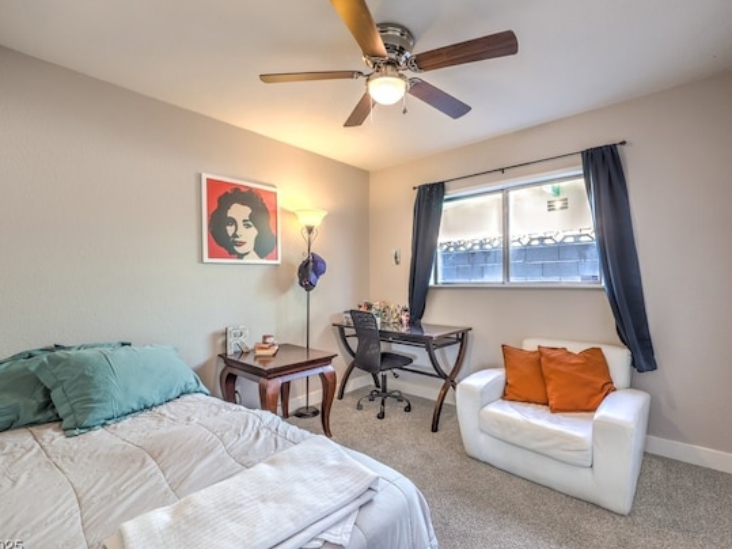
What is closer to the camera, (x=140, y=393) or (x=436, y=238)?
(x=140, y=393)

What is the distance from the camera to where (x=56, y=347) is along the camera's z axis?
7.12ft

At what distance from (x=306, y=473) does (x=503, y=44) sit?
1859mm

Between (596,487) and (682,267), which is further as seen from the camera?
(682,267)

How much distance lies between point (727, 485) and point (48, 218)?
173 inches

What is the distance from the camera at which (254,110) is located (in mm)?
2767

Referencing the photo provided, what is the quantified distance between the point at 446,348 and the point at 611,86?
255cm

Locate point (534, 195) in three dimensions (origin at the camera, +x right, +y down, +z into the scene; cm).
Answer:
(152, -71, 312)

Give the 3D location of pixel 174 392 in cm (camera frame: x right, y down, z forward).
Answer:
(-111, 69, 213)

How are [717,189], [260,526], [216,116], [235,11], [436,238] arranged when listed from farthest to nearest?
[436,238] → [216,116] → [717,189] → [235,11] → [260,526]

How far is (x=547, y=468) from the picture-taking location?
2064 mm

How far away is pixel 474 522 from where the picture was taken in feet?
6.01

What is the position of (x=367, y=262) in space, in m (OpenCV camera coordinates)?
(0.03, -0.14, 4.31)

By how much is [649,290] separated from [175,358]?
129 inches

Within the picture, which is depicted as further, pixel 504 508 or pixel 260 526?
pixel 504 508

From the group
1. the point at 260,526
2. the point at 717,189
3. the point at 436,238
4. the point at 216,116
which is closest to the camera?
the point at 260,526

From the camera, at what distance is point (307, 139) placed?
3319 millimetres

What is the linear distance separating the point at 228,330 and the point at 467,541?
223 cm

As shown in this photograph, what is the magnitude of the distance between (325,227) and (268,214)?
710mm

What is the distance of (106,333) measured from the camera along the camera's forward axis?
2.42m

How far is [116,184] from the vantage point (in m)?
2.48

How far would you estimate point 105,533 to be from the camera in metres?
1.03

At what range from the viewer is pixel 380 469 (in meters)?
1.33
